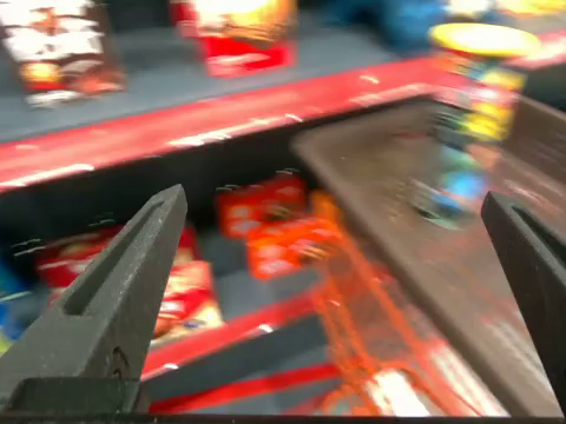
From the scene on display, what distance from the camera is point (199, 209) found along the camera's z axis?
750 mm

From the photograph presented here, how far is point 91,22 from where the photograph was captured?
396mm

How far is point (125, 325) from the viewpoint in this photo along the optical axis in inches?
3.18

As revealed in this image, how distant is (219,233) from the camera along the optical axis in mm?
715

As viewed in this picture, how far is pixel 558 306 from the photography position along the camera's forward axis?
80mm

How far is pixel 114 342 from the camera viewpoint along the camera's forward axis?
0.076 meters

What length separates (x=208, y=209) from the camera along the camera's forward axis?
2.467 feet

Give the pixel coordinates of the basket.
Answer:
(407, 224)

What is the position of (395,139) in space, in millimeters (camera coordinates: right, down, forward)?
(145, -93, 486)

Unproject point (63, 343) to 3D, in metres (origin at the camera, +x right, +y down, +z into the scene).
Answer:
(-0.038, 0.023, 0.069)

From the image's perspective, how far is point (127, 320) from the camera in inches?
3.20

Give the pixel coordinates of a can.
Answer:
(471, 118)
